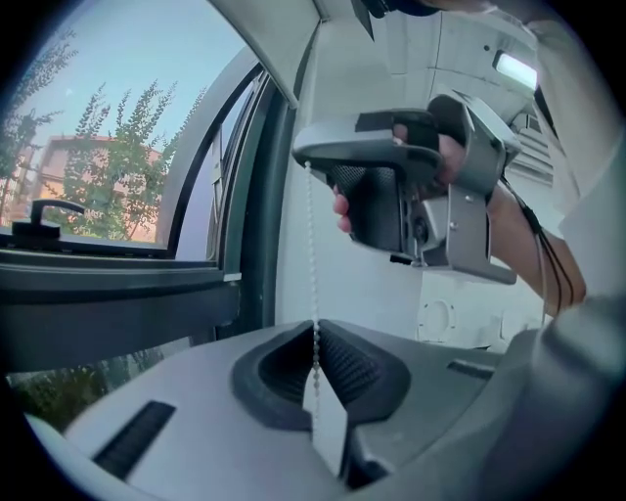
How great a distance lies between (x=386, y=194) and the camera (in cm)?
12.1

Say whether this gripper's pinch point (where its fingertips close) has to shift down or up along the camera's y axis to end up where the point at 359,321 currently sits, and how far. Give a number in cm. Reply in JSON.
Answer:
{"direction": "down", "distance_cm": 5.7}

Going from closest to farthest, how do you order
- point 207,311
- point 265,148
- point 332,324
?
point 332,324 → point 207,311 → point 265,148

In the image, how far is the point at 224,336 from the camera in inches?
9.79

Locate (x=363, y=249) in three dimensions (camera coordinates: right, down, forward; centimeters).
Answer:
(7.3, 0.0, 21.0)

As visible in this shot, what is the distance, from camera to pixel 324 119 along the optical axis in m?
0.247

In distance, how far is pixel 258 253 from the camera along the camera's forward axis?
22.8 centimetres

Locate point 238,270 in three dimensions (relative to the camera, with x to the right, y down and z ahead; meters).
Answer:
(-0.119, 0.034, 0.217)

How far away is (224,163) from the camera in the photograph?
0.252 metres

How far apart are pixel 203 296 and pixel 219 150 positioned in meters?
0.303

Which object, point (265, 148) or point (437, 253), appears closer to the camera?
point (437, 253)

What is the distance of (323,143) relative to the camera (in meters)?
0.107

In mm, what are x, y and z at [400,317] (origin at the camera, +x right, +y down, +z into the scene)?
(126, 100, 185)

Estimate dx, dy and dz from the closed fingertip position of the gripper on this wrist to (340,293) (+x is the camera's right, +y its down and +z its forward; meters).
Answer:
(0.034, 0.014, 0.107)

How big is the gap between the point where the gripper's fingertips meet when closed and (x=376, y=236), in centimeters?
8.4

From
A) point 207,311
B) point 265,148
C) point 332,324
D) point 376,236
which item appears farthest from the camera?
point 265,148

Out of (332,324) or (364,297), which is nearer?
(332,324)

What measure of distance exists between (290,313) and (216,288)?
128 millimetres

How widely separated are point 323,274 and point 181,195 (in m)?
0.370

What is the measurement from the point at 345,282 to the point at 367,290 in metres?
0.034

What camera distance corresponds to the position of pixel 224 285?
8.23 inches

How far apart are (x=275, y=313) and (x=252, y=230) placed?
154 millimetres

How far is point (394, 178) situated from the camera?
0.117 m

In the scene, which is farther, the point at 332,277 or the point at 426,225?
the point at 332,277

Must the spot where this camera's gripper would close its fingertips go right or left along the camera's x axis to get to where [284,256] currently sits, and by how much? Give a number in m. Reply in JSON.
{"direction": "left", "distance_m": 0.059}

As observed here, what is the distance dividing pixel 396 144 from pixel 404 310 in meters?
0.205

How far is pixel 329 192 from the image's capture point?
235 mm
